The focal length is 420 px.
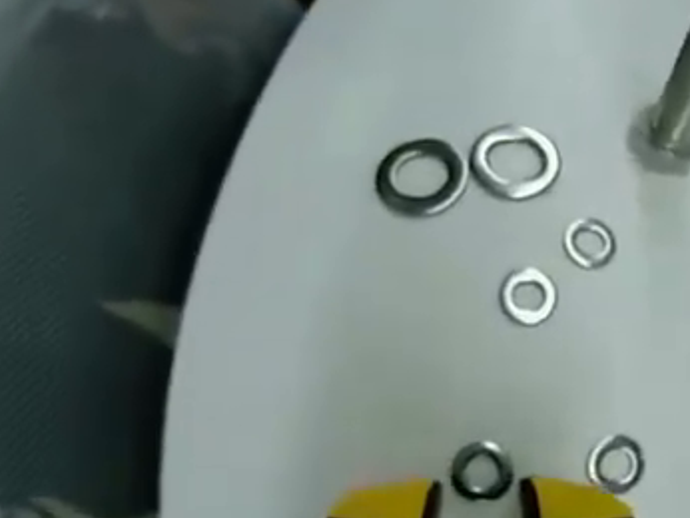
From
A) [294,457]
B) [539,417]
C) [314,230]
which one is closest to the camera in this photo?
[539,417]

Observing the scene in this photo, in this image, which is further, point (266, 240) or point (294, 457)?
point (266, 240)

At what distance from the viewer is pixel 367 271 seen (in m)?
0.15

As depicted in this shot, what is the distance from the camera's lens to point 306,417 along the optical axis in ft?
0.46

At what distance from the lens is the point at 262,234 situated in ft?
0.58

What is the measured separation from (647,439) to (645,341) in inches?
1.31

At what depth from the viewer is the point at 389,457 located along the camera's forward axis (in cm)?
12.4

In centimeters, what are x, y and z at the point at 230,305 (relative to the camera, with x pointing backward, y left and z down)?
(-16.7, 4.7, 1.8)

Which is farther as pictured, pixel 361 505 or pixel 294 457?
pixel 294 457

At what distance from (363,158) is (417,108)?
0.03 meters

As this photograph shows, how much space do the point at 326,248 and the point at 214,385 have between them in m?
0.07

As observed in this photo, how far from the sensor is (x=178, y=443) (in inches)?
5.96

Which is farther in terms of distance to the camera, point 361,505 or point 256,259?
point 256,259

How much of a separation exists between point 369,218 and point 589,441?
112 mm

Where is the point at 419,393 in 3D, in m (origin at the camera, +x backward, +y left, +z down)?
(-0.130, -0.023, 0.043)

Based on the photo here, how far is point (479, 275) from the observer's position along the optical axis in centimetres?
13.9

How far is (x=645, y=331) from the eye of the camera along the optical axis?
11.2cm

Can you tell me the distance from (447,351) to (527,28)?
6.85 inches

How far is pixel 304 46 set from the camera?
0.23 metres

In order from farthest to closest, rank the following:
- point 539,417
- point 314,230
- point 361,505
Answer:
point 314,230, point 539,417, point 361,505

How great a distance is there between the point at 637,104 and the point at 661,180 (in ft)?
0.14

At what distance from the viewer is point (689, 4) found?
17.0 cm

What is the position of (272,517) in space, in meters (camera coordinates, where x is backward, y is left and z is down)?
(-0.128, 0.031, 0.088)
